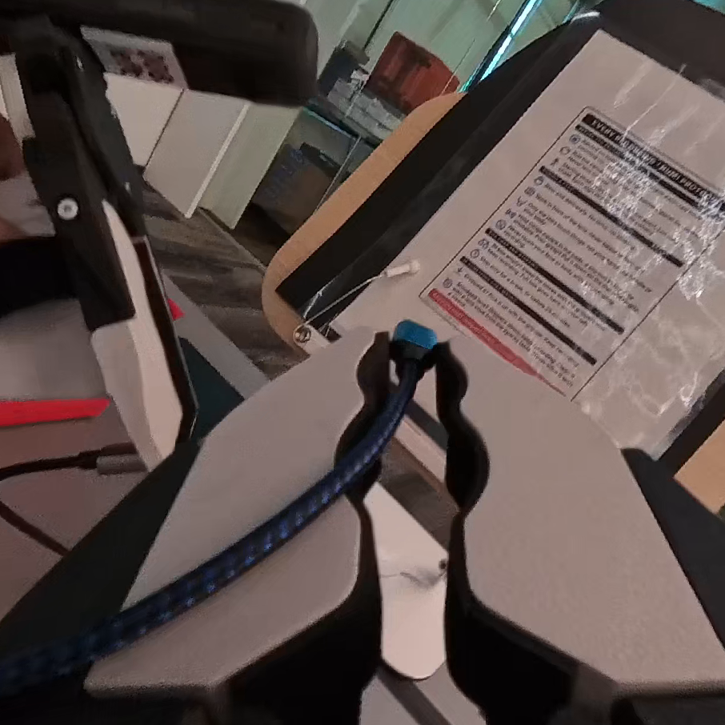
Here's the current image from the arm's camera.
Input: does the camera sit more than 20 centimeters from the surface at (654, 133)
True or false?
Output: True.
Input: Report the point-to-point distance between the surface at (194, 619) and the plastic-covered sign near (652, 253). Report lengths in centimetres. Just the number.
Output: 40.2
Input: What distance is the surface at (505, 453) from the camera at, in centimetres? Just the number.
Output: 9.2
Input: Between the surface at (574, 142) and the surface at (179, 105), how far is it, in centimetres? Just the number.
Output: 346.6
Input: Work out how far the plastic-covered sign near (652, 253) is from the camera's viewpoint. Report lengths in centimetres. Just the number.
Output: 40.1
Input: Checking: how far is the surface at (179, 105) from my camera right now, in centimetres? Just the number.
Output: 351.1
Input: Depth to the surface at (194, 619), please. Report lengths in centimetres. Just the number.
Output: 7.3
